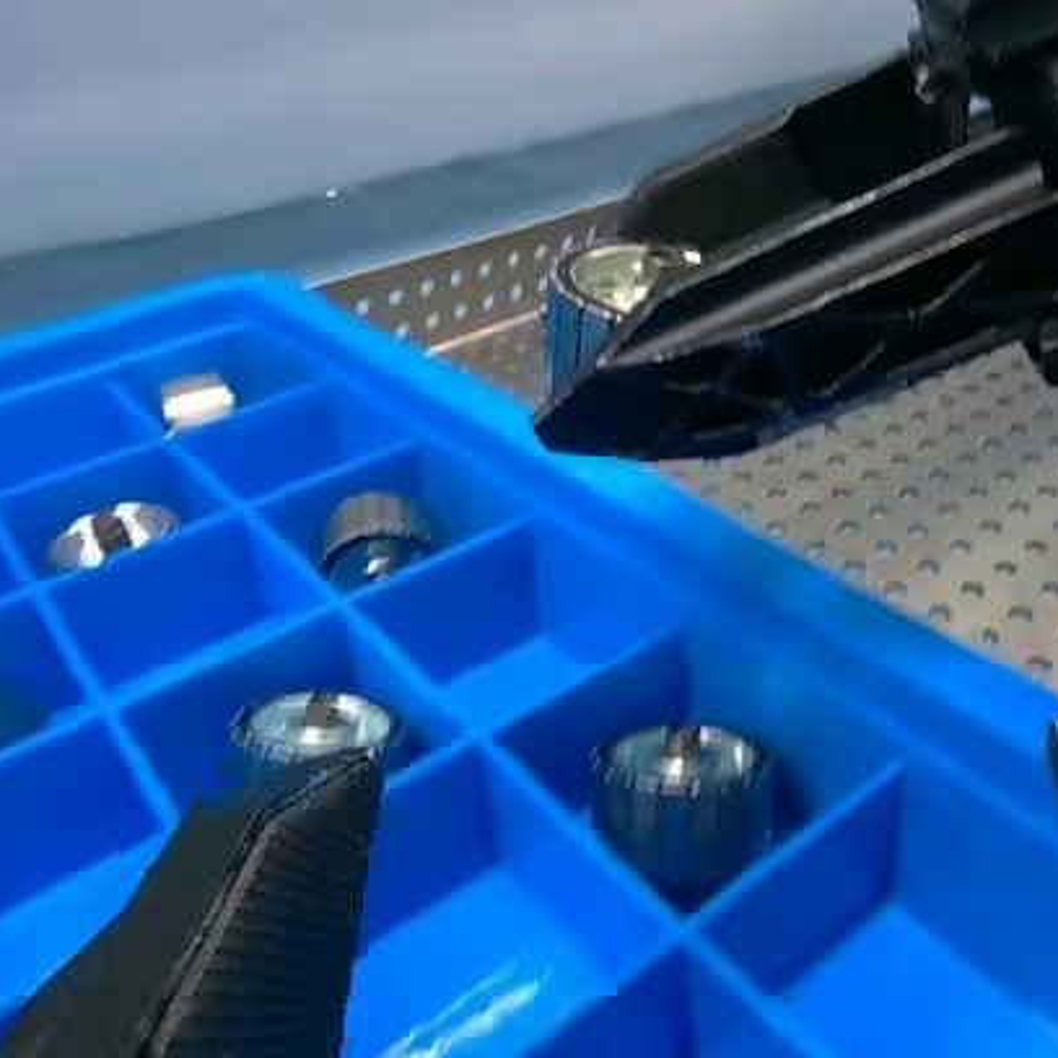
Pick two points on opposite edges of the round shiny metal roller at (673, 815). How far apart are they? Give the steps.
Real size ≈ 3.4 cm
Edges: (595, 815), (774, 815)
Apparent size = 774 - 595 = 179 px
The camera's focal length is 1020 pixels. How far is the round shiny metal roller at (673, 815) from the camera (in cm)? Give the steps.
Distance = focal length * real size / apparent size = 1020 * 3.4 / 179 = 19.4 cm
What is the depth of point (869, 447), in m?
0.37
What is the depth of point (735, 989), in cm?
15.6
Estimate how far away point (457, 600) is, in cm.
24.6
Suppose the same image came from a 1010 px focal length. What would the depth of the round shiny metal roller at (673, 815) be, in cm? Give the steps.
Distance = focal length * real size / apparent size = 1010 * 3.4 / 179 = 19.2 cm
